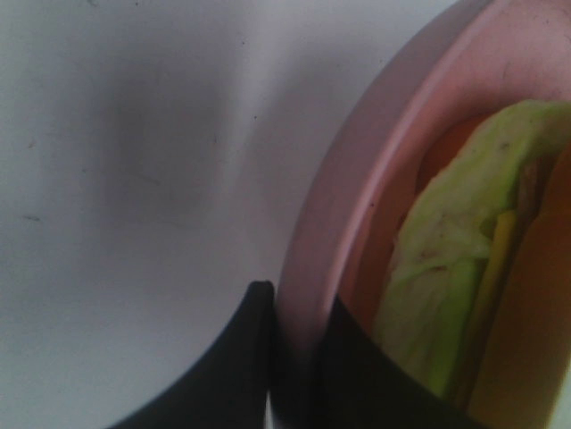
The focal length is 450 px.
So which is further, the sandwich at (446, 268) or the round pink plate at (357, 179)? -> the sandwich
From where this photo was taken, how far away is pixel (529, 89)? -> about 0.142 m
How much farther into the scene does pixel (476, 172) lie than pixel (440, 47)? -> about 0.033 m
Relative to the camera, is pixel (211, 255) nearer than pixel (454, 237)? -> nope
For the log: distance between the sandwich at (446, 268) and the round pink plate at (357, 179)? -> about 0.052 m
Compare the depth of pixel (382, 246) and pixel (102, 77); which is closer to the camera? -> pixel (382, 246)
